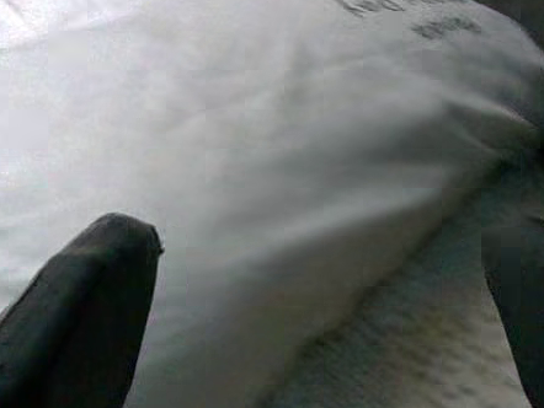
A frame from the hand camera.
Question: Check the photo: how much farther is the spot at pixel 286,21 than the spot at pixel 536,369?
Answer: The distance from the camera to the spot at pixel 286,21 minus the distance to the spot at pixel 536,369 comes out to 250 millimeters.

Question: Check the photo: how much farther is the spot at pixel 266,145 than the spot at pixel 42,182?
Answer: The distance from the camera to the spot at pixel 266,145 minus the distance to the spot at pixel 42,182 comes out to 33 millimeters.

Question: Check the photo: how much farther is the spot at pixel 362,91 than the spot at pixel 145,183?
Answer: The distance from the camera to the spot at pixel 362,91 minus the distance to the spot at pixel 145,183 comes out to 87 millimeters.

Question: Check the photo: how much farther is the spot at pixel 312,30 than the pillow at 260,160?
Answer: The distance from the camera to the spot at pixel 312,30 minus the distance to the pillow at 260,160 comes out to 86 millimeters.

Question: If you measured straight from the spot at pixel 42,182 to the pillow at 260,160 with a ruler, what would you get?
Answer: The actual distance between the spot at pixel 42,182 and the pillow at 260,160 is close to 97 millimeters.

Question: What distance is there between the spot at pixel 362,91 and the spot at pixel 312,30?
Answer: The spot at pixel 312,30 lies at a distance from the spot at pixel 362,91 of about 60 millimeters.

